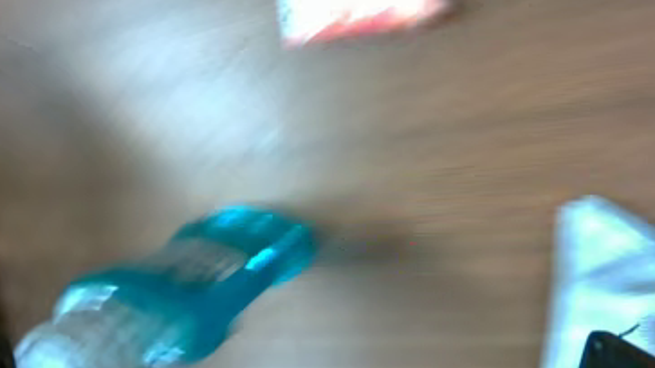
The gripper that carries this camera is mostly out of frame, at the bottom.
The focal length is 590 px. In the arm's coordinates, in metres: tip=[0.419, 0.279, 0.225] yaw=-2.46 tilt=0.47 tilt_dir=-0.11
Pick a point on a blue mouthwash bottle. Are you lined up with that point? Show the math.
Blue mouthwash bottle: at (143, 316)
Spot straight below the gripper: (442, 166)
Gap right in the image ~ -0.098 m
Gap up in the image ~ -0.046 m
Image right, in the arm's axes = (cos(yaw), sin(yaw)) = (cos(-2.46), sin(-2.46)) = (-0.777, -0.630)
Image up, in the arm's axes = (-sin(yaw), cos(yaw)) = (0.630, -0.777)
Move = gap right * image right + gap up * image up = -0.098 * (-0.777, -0.630) + (-0.046) * (0.630, -0.777) = (0.047, 0.097) m
New position = tip + move = (0.419, 0.279) + (0.047, 0.097) = (0.466, 0.376) m
Length of the move = sqrt(0.047**2 + 0.097**2) = 0.108 m
Lined up (within 0.02 m)? 0.108 >= 0.02, so no
